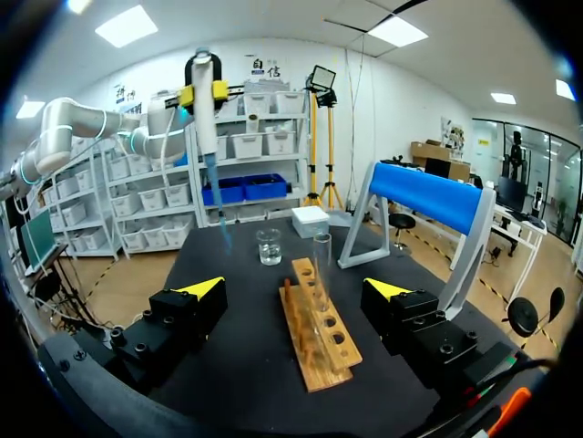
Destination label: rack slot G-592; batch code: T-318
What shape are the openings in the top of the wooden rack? Round
What's the camera depth reading for the rack at pixel (320, 324)? Answer in mm. The rack at pixel (320, 324) is at a depth of 230 mm.
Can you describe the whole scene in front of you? Your two black gripper fingers with yellow tips are over a dark table holding a wooden rack with a clear tube, a glass beaker and a small white box. A white robot arm is on the left and a stand with a blue panel is on the right. Behind them are white shelves full of bins, and an office area with glass walls is off to the right.
Compare the depth of the spot at pixel (149, 228) and the spot at pixel (383, 234). Which is farther? Given the spot at pixel (149, 228) and the spot at pixel (383, 234), the farther one from the lens is the spot at pixel (149, 228).
What depth would a depth sensor at the camera report for the spot at pixel (328, 107)? Answer in mm. The spot at pixel (328, 107) sits 1885 mm from the camera.
From where this photo was taken, how far away is the spot at pixel (241, 102)? Answer in mm. In this image, the depth of the spot at pixel (241, 102) is roughly 1839 mm.
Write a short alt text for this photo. A robot gripper reaches toward a wooden test tube rack on a dark table in a lab-like room.
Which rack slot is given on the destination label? The destination label gives rack slot G-592.
